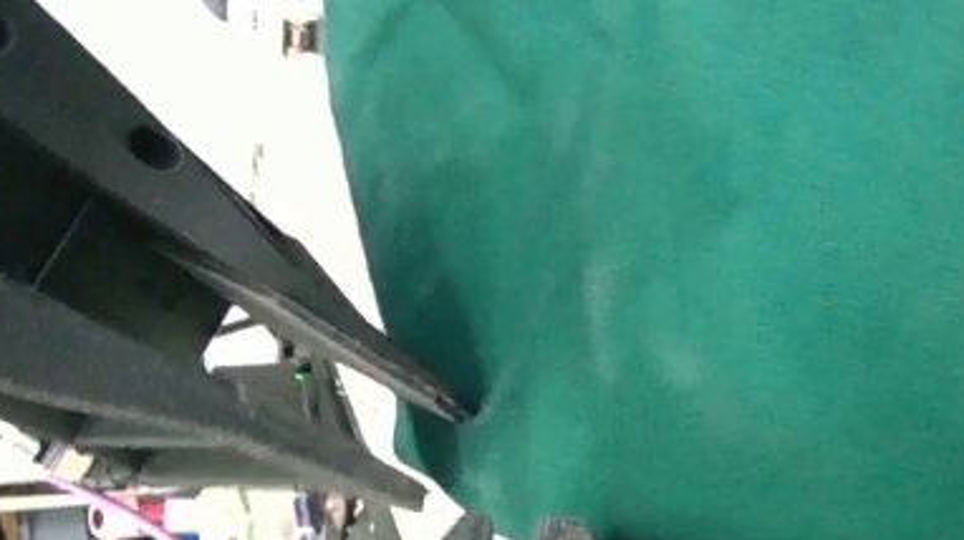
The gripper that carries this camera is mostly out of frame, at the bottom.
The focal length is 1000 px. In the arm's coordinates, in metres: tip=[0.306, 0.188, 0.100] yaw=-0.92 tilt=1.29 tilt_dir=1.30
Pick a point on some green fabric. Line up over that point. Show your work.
Green fabric: pixel (854, 177)
Spot straight below the gripper: (624, 522)
Offset right in the picture: about 0.045 m
Offset up in the picture: about 0.046 m
Picture right, in the arm's axes = (cos(yaw), sin(yaw)) = (cos(-0.92), sin(-0.92)) = (0.606, -0.796)
Picture up, in the arm's axes = (-sin(yaw), cos(yaw)) = (0.796, 0.606)
Move = offset right * picture right + offset up * picture up = 0.045 * (0.606, -0.796) + 0.046 * (0.796, 0.606) = (0.064, -0.008) m
New position = tip + move = (0.306, 0.188) + (0.064, -0.008) = (0.370, 0.180) m
Length of the move = sqrt(0.064^2 + (-0.008)^2) = 0.064 m
Lined up before moving (within 0.02 m)? 0.064 >= 0.02, so no
